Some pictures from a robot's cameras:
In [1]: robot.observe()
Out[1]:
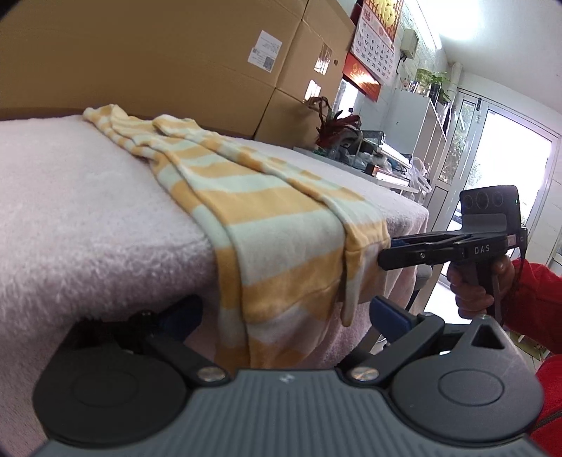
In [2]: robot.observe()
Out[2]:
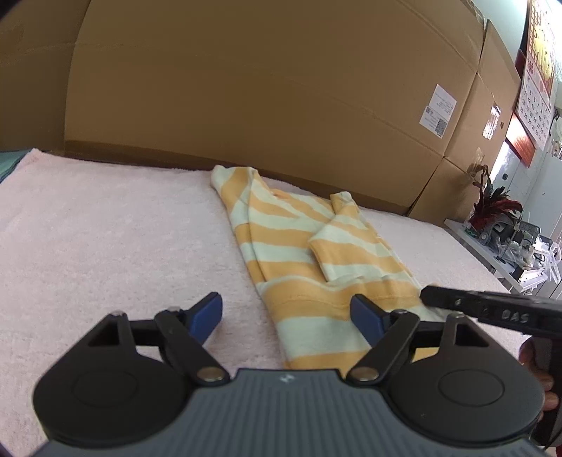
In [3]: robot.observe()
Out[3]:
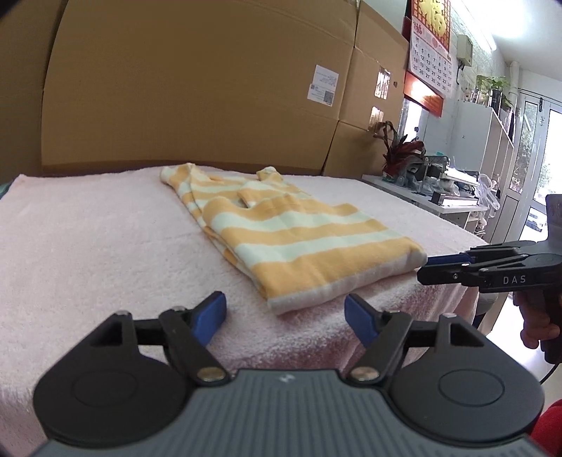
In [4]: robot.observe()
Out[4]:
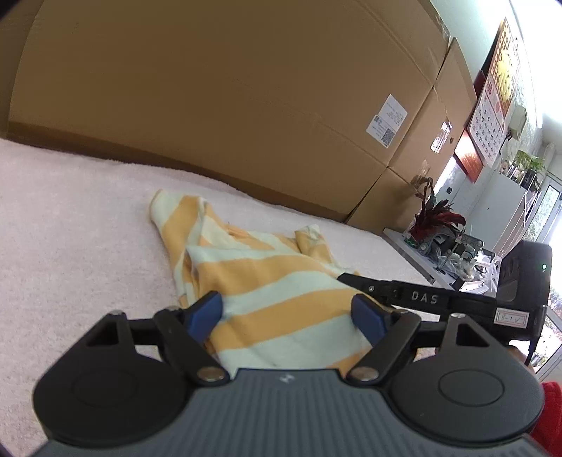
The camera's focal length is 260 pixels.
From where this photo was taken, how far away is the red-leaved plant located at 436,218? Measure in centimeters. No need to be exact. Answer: 61 centimeters
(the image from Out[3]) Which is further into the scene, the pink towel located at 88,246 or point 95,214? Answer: point 95,214
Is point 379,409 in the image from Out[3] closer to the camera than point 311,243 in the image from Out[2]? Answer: yes
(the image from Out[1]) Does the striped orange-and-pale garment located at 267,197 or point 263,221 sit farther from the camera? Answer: the striped orange-and-pale garment located at 267,197
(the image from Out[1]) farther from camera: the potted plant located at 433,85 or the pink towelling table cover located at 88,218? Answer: the potted plant
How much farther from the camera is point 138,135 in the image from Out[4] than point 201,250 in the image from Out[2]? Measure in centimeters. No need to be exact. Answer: 7 centimeters
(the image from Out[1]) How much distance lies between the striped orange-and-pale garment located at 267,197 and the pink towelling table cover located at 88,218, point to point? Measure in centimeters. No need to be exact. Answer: 9 centimeters
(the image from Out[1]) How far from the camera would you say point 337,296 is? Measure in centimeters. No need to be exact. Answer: 16 centimeters
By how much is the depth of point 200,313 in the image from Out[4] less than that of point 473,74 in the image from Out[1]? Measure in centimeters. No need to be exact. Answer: 147 centimeters
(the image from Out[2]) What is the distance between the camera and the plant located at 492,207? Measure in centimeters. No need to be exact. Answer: 52 centimeters
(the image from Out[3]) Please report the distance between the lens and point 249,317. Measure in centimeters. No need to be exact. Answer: 15 centimeters
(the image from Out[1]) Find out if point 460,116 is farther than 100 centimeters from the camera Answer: yes
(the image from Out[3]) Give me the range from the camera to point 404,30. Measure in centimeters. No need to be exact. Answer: 66 centimeters
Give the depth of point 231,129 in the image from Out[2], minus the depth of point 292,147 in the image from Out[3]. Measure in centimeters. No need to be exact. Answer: -26 centimeters
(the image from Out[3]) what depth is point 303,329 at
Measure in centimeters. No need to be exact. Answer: 15 centimeters
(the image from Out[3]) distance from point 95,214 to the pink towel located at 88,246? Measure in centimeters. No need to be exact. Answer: 7 centimeters
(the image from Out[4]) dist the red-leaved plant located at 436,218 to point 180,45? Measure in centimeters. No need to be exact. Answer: 66 centimeters
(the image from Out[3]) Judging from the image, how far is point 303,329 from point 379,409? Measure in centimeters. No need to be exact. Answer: 10 centimeters
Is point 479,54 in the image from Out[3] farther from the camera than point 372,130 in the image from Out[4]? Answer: yes
